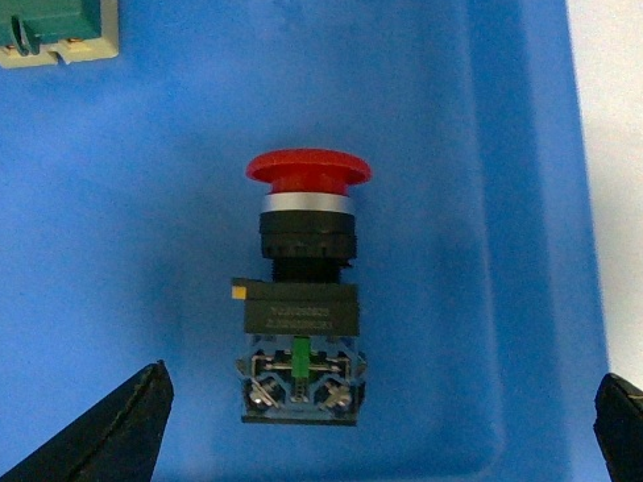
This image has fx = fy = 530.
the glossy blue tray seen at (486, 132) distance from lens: 18 cm
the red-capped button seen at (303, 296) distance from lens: 15 cm
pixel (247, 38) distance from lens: 19 cm
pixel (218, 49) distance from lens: 19 cm
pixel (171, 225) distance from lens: 18 cm
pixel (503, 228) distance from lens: 17 cm
